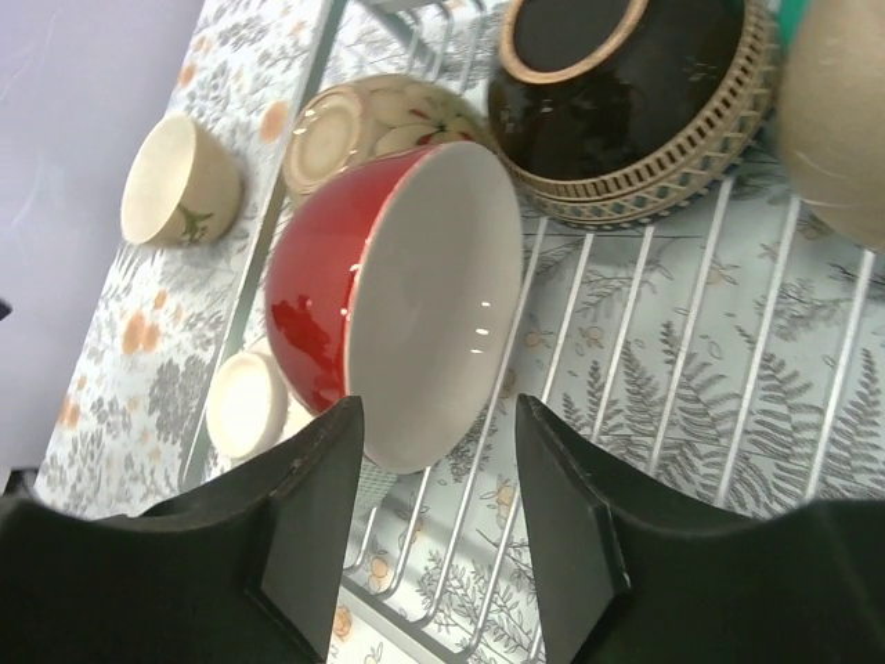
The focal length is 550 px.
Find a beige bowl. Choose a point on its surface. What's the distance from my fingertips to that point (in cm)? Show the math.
Where the fingertips would meet: pixel (437, 408), depth ≈ 14.9 cm
Beige bowl: pixel (183, 194), depth ≈ 41.4 cm
Ahead = object depth − fingertip depth = 41.4 − 14.9 = 26.5 cm
Right of the fingertips ≈ -19.8 cm
Down from the fingertips ≈ -12.9 cm
Distance = √(ahead² + right² + down²) = √(26.5² + (-19.8)² + (-12.9)²) = 35.5 cm
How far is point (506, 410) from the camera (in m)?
0.28
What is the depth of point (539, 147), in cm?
19.7
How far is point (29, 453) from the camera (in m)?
0.66
